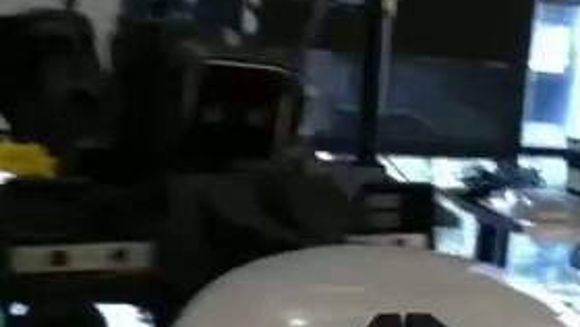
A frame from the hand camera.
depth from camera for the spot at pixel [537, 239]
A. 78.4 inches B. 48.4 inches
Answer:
A
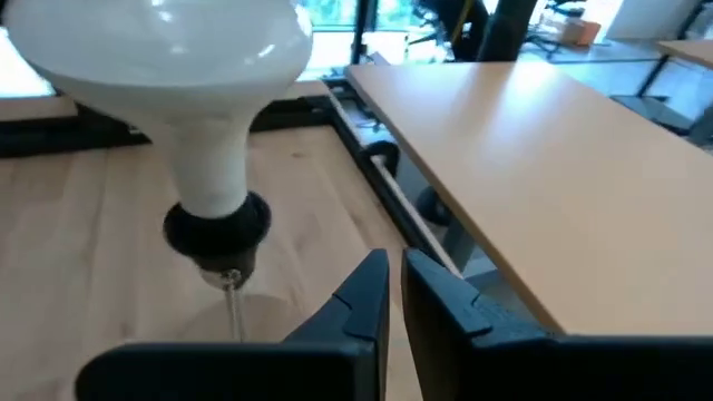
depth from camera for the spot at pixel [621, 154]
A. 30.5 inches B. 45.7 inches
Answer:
A
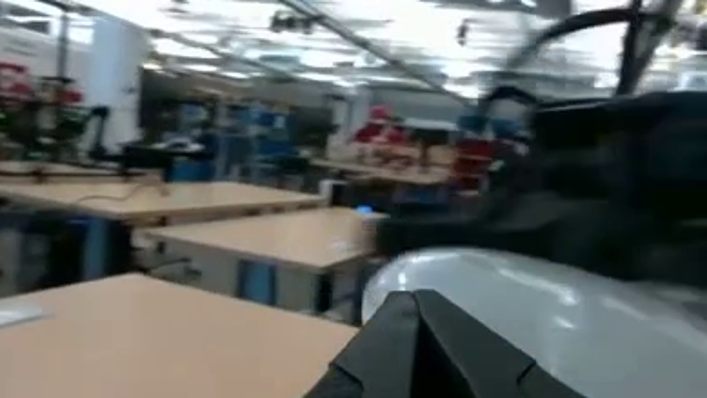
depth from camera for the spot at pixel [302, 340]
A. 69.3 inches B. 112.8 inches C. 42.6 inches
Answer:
C
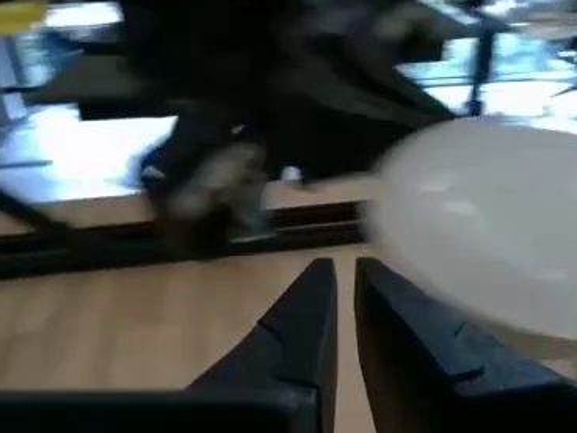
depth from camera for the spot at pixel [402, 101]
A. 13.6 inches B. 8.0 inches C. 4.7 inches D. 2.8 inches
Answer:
B
